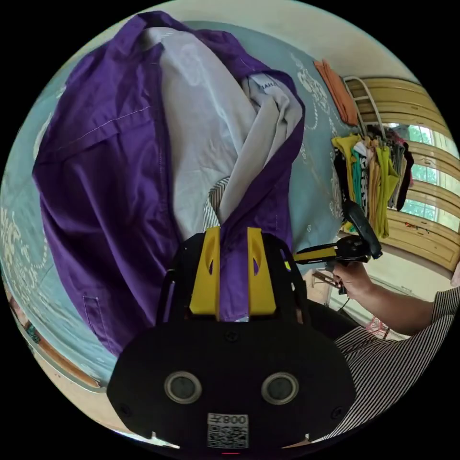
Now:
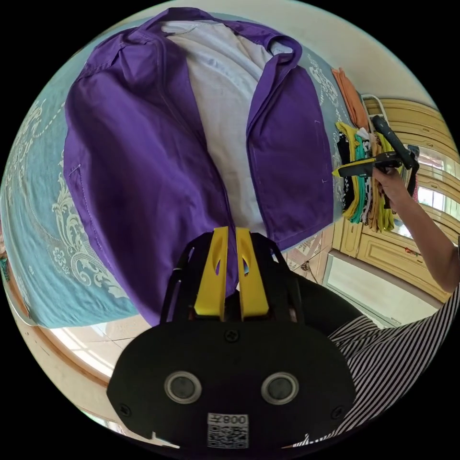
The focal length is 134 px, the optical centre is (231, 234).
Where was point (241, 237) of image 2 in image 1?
moved
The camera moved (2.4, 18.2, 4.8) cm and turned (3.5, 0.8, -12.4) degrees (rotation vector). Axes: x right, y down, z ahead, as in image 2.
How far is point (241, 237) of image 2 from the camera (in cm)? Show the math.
In image 1: it moved, so can't triangulate
Estimated depth ~ 11.1 cm
